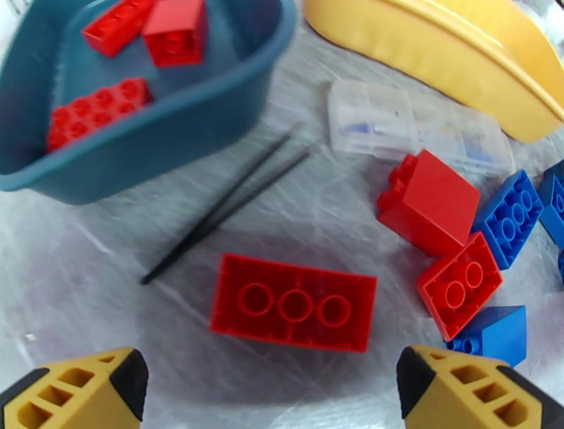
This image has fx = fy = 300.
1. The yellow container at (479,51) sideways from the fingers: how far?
Probably 111 mm right.
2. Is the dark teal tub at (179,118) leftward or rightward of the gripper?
That's left.
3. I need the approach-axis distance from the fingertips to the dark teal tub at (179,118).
Roughly 39 mm.
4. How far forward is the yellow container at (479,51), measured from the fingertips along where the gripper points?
Around 81 mm forward.
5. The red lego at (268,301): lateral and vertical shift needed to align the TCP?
4 mm left and 3 mm up, then it's aligned.
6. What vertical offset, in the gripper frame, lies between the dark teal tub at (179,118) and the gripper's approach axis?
Should be 73 mm up.
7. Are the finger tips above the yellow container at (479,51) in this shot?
No.
